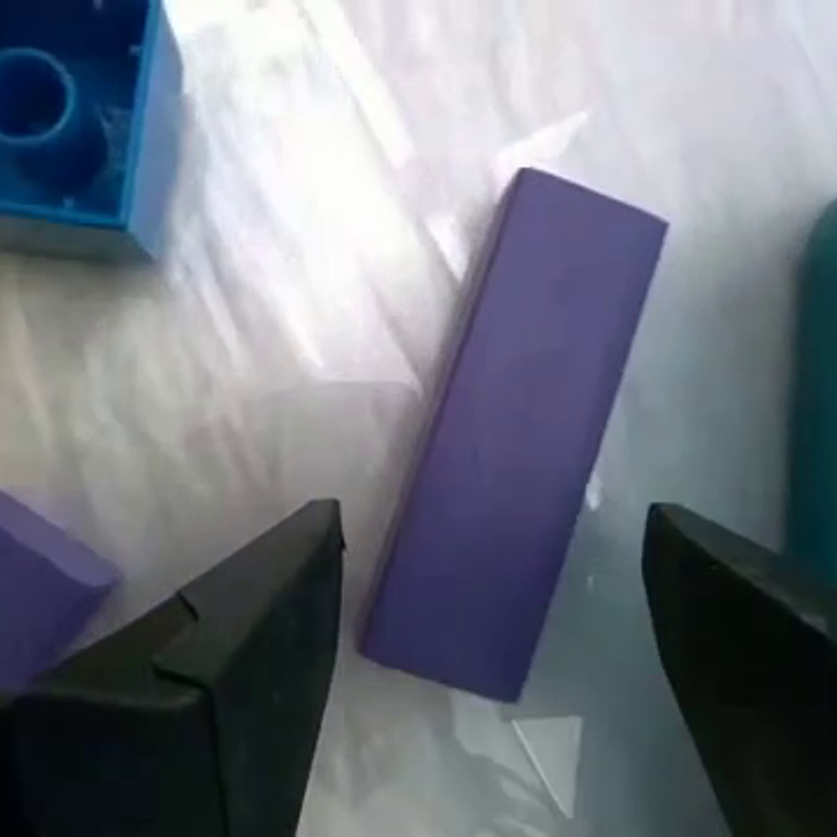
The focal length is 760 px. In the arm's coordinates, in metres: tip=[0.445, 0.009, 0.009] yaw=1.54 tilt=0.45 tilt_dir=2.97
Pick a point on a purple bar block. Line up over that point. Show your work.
Purple bar block: at (517, 431)
Going straight down, the gripper lands at: (488, 549)
Gap right in the image ≈ 0.003 m
Gap up in the image ≈ 0.017 m
Image right, in the arm's axes = (cos(yaw), sin(yaw)) = (cos(1.54), sin(1.54)) = (0.031, 1.000)
Image up, in the arm's axes = (-sin(yaw), cos(yaw)) = (-1.000, 0.031)
Move = gap right × image right + gap up × image up = 0.003 × (0.031, 1.000) + 0.017 × (-1.000, 0.031) = (-0.017, 0.004) m
Goal = tip + move = (0.445, 0.009) + (-0.017, 0.004) = (0.428, 0.013) m
Length of the move = √((-0.017)² + 0.004²) = 0.017 m
Lined up to begin with (within 0.02 m)? 0.017 < 0.02, so yes
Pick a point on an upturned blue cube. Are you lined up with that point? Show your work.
Upturned blue cube: at (24, 117)
Going straight down, the gripper lands at: (488, 549)
Gap right in the image ≈ -0.065 m
Gap up in the image ≈ 0.060 m
Image right, in the arm's axes = (cos(yaw), sin(yaw)) = (cos(1.54), sin(1.54)) = (0.031, 1.000)
Image up, in the arm's axes = (-sin(yaw), cos(yaw)) = (-1.000, 0.031)
Move = gap right × image right + gap up × image up = -0.065 × (0.031, 1.000) + 0.060 × (-1.000, 0.031) = (-0.062, -0.063) m
Goal = tip + move = (0.445, 0.009) + (-0.062, -0.063) = (0.383, -0.054) m
Length of the move = √((-0.062)² + (-0.063)²) = 0.088 m
Lined up (within 0.02 m)? 0.088 ≥ 0.02, so no
